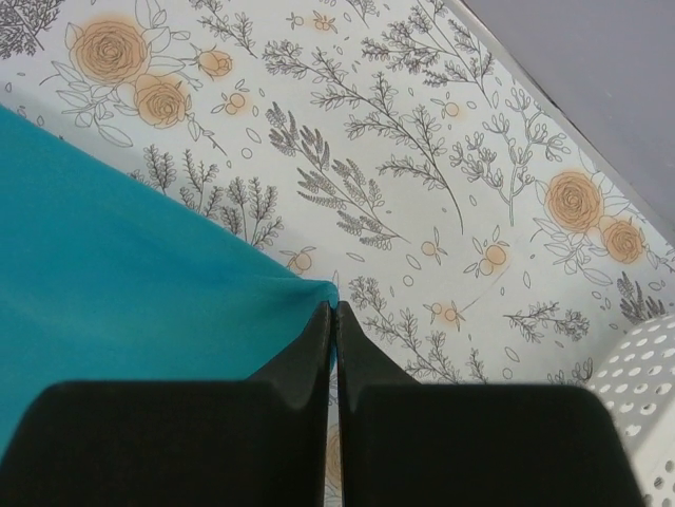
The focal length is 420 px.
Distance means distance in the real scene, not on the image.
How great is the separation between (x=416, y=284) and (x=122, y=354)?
6.25 inches

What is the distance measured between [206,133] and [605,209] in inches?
9.84

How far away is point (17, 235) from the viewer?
7.80 inches

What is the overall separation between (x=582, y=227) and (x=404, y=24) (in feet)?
0.556

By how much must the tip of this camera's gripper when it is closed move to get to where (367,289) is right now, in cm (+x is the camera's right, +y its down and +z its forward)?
(1.8, -0.1, 8.4)

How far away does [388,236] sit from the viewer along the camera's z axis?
23.9 cm

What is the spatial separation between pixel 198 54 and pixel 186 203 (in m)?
0.089

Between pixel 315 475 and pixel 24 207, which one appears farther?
pixel 24 207

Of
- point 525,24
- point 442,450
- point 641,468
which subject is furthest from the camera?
point 525,24

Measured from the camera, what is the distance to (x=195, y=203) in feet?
0.741

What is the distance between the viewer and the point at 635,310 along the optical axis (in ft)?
0.837

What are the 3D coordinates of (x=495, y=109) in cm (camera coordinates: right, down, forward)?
(9.9, -9.4, 26.0)

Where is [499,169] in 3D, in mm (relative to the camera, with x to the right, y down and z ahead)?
(100, -55, 255)

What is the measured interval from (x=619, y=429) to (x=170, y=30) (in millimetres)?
308

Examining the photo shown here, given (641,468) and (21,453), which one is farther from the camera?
(641,468)

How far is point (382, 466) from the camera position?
31mm

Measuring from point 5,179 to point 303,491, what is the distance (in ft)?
0.716

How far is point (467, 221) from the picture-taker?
0.811 ft

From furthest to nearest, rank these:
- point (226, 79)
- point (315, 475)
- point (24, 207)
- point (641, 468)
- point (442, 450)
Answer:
1. point (226, 79)
2. point (24, 207)
3. point (641, 468)
4. point (315, 475)
5. point (442, 450)

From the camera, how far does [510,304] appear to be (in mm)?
244

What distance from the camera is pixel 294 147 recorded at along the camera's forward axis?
0.238 meters

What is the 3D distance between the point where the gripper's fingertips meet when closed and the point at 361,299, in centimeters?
8.4

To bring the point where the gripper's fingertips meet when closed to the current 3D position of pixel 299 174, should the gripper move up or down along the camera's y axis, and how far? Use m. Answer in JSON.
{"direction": "up", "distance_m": 0.067}

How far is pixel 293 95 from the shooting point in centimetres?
24.2

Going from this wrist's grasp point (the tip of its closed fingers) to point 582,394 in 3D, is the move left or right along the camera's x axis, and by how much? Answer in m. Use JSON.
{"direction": "right", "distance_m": 0.022}

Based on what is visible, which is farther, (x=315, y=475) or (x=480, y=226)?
(x=480, y=226)

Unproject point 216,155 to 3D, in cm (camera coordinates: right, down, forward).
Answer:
(-6.8, -5.7, 23.1)
